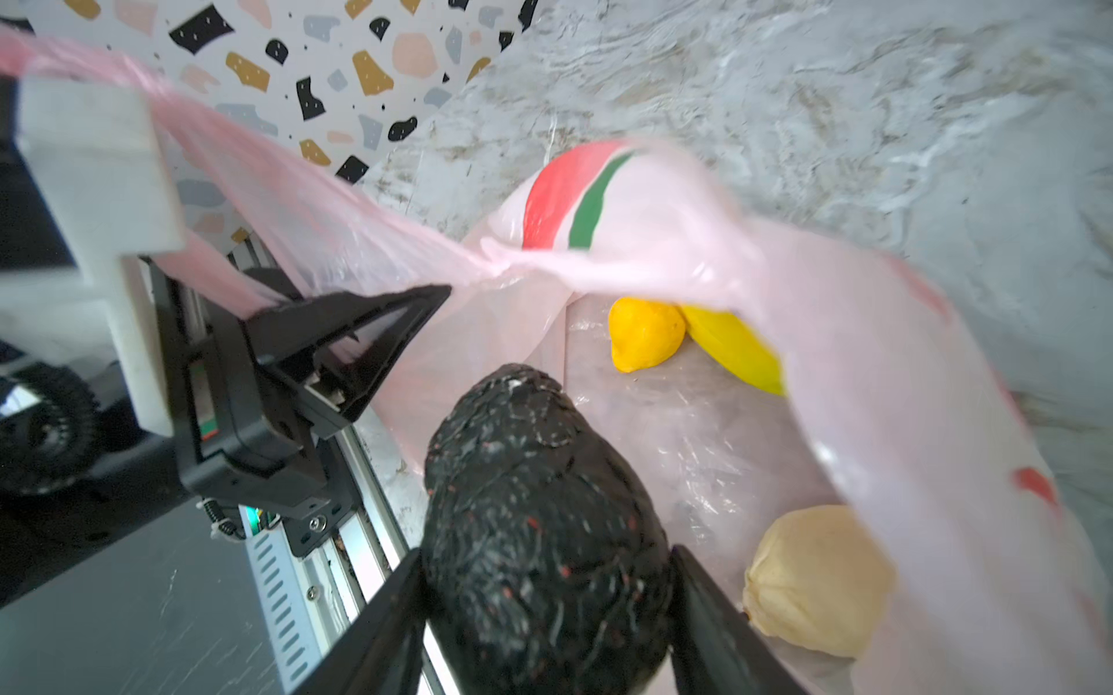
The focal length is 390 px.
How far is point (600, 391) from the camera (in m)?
0.319
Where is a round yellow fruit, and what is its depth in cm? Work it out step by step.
Location: (647, 324)
Endpoints: (610, 337), (685, 328)
Span in pixels = √((685 - 610)² + (337 - 328)²) = 76 px
True span ≈ 5.5 cm
Depth = focal length × true span / span in pixels = 390 × 5.5 / 76 = 28.2 cm
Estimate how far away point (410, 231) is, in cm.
14.5
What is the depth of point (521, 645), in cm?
6.6
